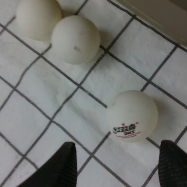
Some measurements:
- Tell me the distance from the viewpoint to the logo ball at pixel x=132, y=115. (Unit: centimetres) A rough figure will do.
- Around 16 cm.
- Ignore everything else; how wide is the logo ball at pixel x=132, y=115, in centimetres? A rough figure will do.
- It measures about 4 cm.
